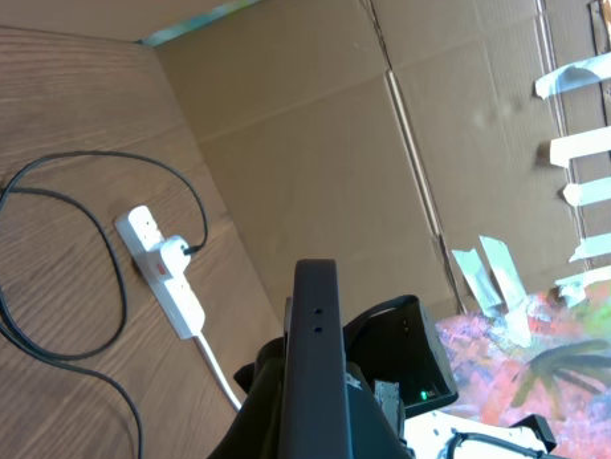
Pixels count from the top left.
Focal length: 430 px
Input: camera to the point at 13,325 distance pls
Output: 397 mm
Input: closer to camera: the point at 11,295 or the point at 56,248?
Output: the point at 11,295
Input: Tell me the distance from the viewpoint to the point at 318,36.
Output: 850 mm
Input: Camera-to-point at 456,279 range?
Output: 1008 mm
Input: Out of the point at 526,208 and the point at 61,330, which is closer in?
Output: the point at 61,330
